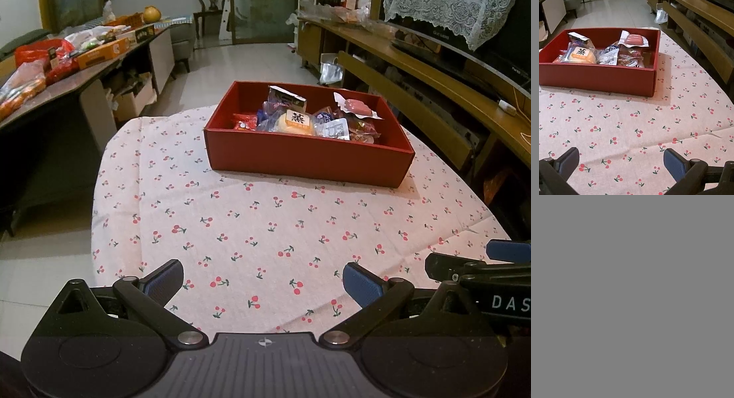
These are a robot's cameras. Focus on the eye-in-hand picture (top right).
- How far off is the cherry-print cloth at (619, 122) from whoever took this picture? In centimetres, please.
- about 29.3 centimetres
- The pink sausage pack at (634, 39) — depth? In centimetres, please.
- about 37.4 centimetres
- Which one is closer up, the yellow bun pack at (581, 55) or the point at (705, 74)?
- the yellow bun pack at (581, 55)
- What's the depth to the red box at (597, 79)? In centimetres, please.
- about 32.2 centimetres
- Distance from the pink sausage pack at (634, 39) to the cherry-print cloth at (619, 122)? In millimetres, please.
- about 200 millimetres
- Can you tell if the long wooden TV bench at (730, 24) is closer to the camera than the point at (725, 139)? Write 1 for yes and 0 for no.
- 0
